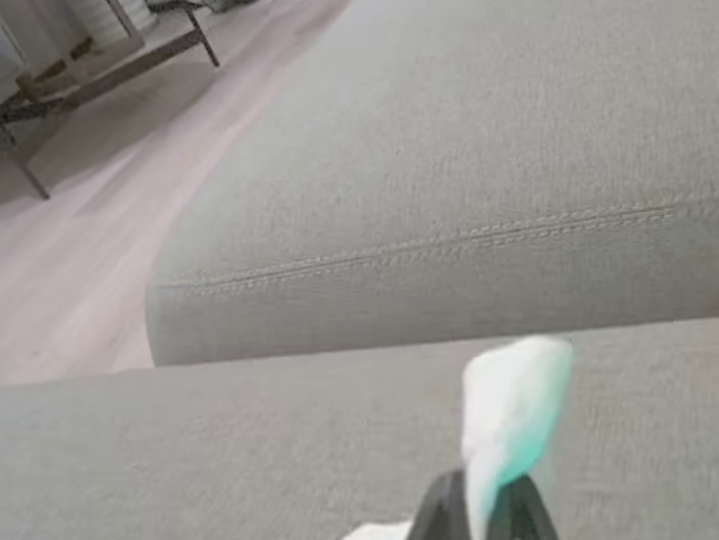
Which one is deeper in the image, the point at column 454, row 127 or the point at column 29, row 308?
The point at column 29, row 308.

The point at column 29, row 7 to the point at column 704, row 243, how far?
320.8 cm.

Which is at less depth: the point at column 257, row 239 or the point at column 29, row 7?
The point at column 257, row 239.

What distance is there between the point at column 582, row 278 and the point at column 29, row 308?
139.7 cm.

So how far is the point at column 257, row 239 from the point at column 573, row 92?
21.9 cm.

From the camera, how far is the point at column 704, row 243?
39.3 cm.

